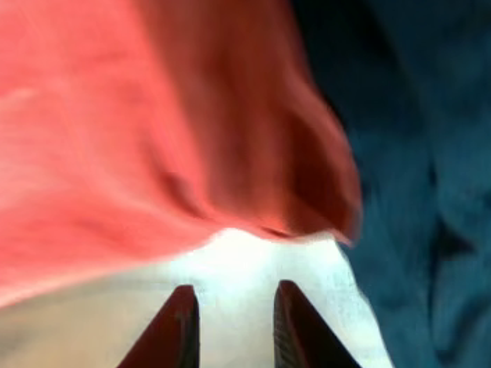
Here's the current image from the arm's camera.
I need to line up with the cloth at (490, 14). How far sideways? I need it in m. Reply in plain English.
Laterally, the cloth at (490, 14) lies away from the gripper tips by 0.06 m right.
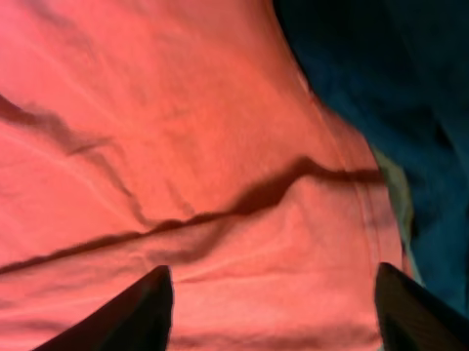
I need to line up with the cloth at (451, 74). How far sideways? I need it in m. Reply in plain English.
Laterally, the cloth at (451, 74) lies away from the gripper tips by 0.08 m right.
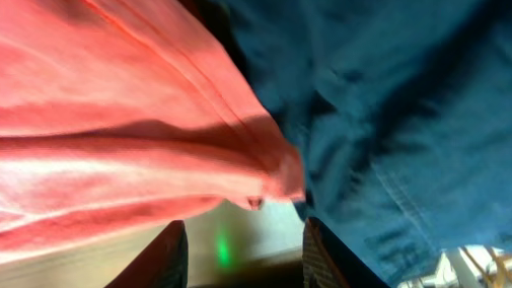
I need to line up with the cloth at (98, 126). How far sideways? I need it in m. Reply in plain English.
Laterally, the cloth at (98, 126) lies away from the gripper tips by 0.06 m left.
